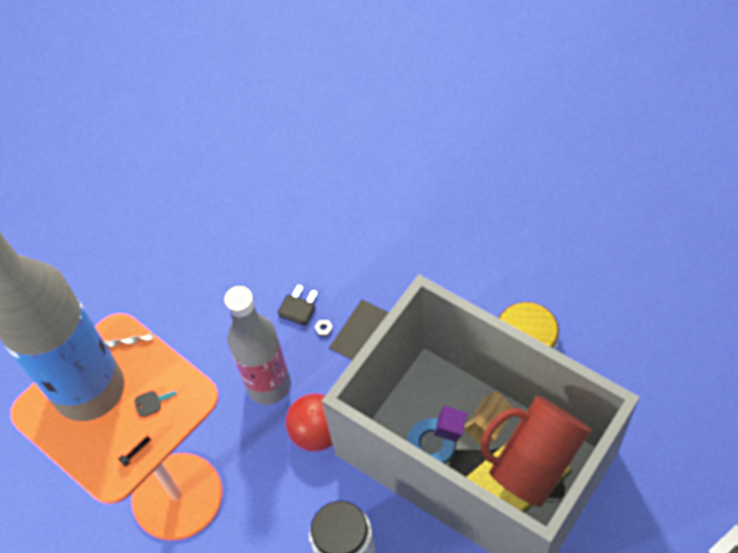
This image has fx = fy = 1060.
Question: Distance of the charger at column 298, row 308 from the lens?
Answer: 1.45m

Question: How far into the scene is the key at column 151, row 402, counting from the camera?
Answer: 1.08m

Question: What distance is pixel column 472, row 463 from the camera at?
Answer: 1.32m

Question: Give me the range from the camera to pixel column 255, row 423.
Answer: 1.38m

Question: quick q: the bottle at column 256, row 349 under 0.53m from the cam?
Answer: Nope

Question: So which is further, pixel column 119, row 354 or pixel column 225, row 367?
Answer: Pixel column 225, row 367

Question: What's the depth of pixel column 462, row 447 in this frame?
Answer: 1.34m

